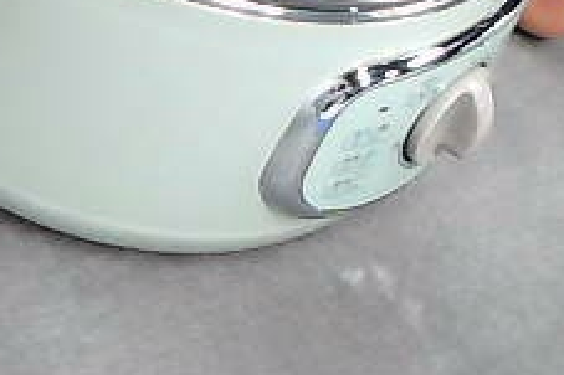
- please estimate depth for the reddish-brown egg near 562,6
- ~526mm
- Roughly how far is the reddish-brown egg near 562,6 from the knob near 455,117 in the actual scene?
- ~193mm
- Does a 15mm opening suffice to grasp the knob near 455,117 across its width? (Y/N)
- N
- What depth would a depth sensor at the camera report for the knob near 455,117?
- ~360mm
